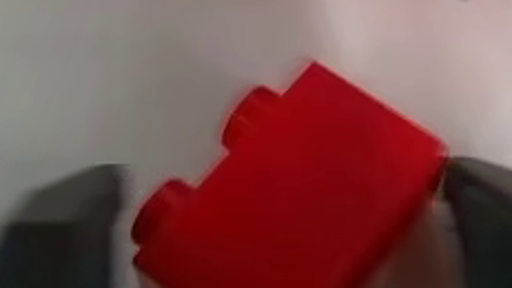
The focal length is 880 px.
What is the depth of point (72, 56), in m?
0.13
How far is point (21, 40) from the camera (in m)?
0.13
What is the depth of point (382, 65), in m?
0.12
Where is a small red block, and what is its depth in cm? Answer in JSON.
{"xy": [289, 213], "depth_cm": 10.0}
